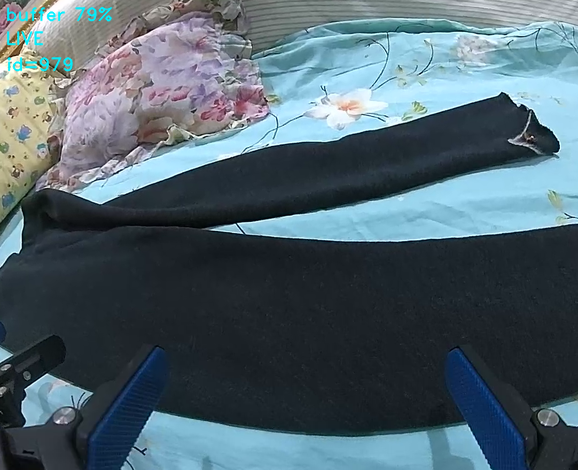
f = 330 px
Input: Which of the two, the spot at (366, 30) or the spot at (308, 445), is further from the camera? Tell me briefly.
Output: It would be the spot at (366, 30).
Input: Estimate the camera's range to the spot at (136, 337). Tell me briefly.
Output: Depth: 8.2 inches.
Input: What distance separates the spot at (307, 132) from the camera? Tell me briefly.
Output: It's 15.1 inches away.
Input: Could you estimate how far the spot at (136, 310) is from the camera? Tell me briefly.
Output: Its depth is about 9.0 inches.
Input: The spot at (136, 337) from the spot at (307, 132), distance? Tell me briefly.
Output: Roughly 11.6 inches.
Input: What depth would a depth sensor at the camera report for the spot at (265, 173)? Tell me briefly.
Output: Looks like 11.9 inches.
